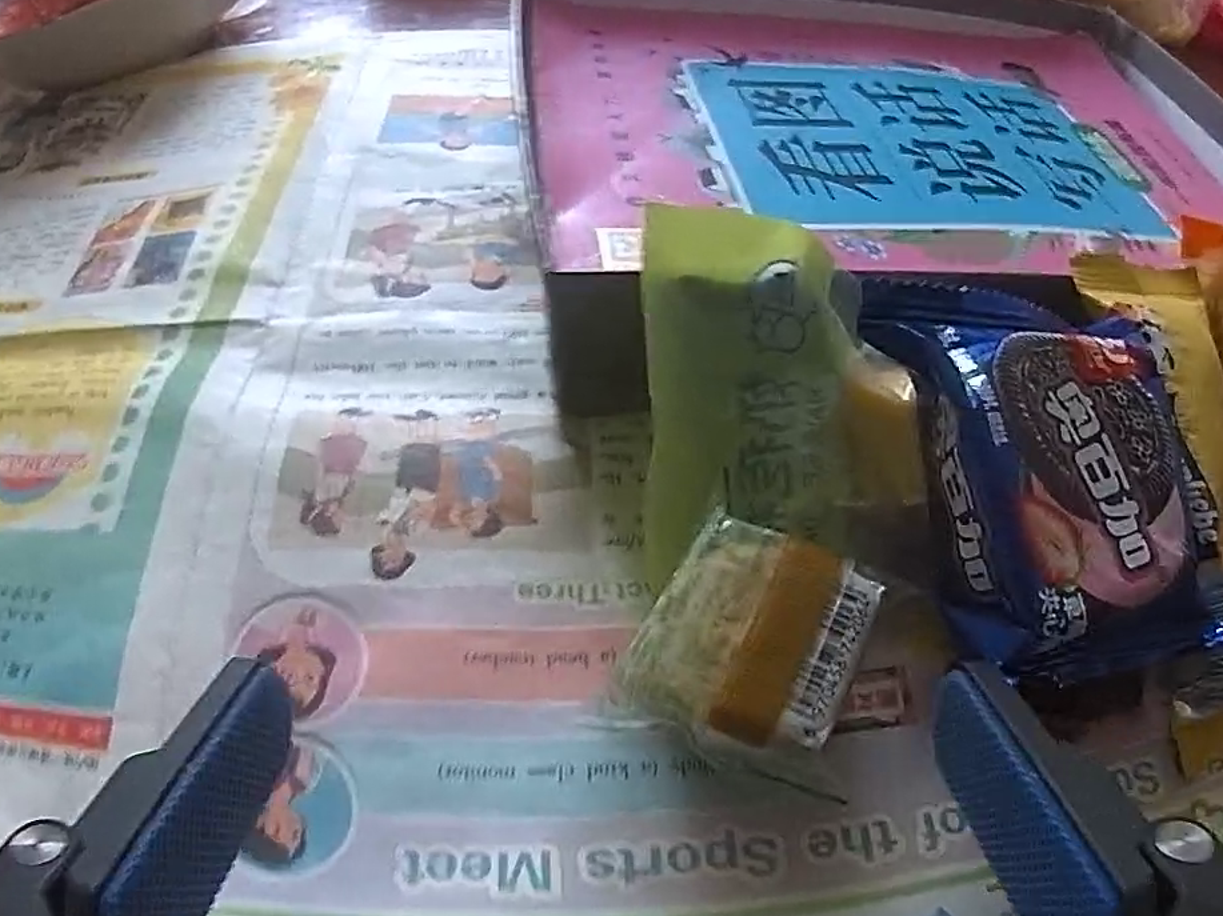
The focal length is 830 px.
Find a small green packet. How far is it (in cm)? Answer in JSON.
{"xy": [751, 351], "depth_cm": 16.2}
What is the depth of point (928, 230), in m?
0.230
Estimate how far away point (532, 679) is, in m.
0.146
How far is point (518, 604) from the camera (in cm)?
15.6
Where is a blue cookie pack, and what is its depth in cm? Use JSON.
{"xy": [1070, 495], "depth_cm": 11.8}
